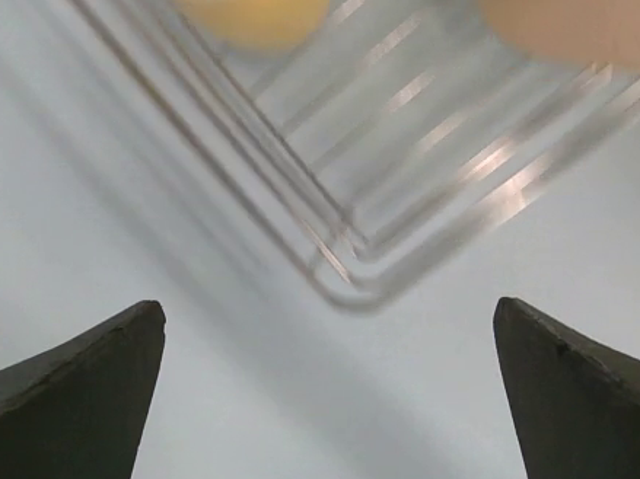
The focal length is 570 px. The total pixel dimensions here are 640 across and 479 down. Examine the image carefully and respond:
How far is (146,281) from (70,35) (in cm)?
17.0

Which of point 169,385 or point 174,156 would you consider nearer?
point 174,156

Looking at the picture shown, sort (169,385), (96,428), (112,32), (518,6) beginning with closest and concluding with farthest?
(96,428) → (518,6) → (112,32) → (169,385)

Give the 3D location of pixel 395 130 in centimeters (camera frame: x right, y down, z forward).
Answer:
(4.8, -6.9, 35.9)

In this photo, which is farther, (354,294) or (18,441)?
(354,294)

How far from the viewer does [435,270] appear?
0.374 metres

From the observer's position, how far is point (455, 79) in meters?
0.348

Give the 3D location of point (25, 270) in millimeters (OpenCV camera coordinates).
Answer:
(-213, 22, 414)

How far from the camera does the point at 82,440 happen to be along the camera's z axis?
101 millimetres

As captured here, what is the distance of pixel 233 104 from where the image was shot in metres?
0.370

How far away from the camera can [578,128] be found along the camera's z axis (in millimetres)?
344

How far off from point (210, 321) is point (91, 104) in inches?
6.58

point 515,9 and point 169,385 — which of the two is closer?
point 515,9

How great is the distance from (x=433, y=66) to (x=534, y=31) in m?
0.119

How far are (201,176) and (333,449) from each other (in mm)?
214

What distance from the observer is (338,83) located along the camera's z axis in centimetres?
35.8

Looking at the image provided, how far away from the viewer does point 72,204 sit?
15.72 inches

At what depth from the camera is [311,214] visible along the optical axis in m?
0.378

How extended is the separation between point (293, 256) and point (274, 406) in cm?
11.2

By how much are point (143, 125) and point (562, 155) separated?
0.885 feet

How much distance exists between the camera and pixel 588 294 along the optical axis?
1.193 feet

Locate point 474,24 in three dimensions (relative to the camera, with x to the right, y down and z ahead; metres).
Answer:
(0.093, -0.130, 0.340)

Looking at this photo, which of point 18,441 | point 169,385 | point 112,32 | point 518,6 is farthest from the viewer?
point 169,385
